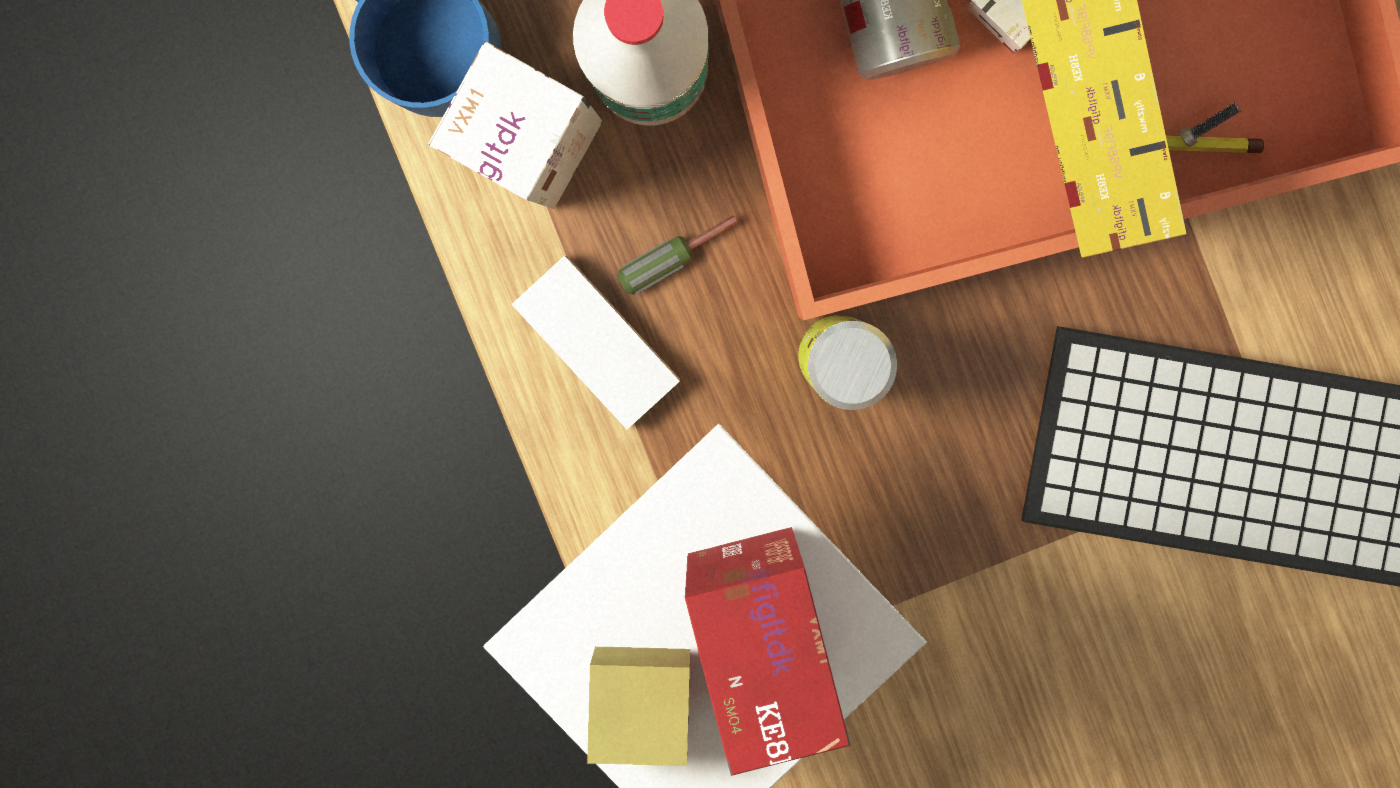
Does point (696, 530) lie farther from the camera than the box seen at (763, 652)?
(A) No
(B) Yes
(B)

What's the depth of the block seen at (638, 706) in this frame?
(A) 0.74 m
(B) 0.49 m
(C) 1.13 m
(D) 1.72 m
(C)

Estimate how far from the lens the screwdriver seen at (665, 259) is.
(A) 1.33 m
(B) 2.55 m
(A)

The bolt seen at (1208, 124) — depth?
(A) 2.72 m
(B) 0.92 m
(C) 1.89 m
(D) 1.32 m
(D)

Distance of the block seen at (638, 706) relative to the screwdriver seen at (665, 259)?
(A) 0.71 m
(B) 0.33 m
(B)

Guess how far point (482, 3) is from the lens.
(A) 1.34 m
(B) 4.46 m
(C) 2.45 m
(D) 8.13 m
(A)

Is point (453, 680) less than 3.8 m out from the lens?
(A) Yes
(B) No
(A)

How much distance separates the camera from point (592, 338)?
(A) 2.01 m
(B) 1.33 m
(B)

